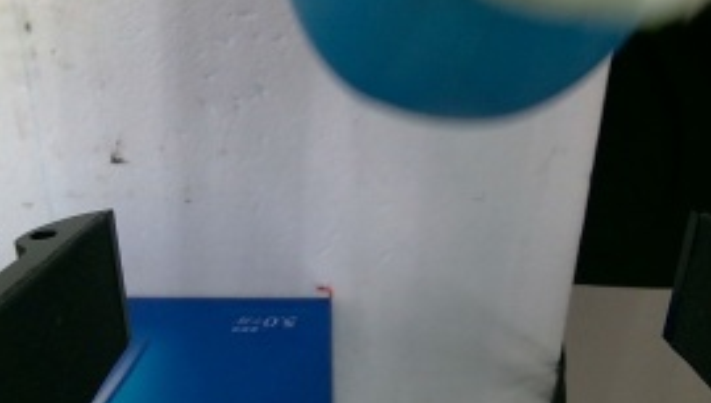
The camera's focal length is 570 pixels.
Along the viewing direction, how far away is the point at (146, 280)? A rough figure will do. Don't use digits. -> thirty-two centimetres
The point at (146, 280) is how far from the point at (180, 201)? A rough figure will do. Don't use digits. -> five centimetres
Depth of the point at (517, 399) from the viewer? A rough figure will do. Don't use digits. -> thirty-five centimetres
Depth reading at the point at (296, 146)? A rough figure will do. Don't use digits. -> thirty centimetres
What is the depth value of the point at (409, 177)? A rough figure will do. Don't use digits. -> thirty-one centimetres
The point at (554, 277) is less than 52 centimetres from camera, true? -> yes
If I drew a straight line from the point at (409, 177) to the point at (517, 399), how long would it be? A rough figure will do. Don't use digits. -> sixteen centimetres
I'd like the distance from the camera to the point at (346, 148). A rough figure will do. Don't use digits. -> thirty centimetres
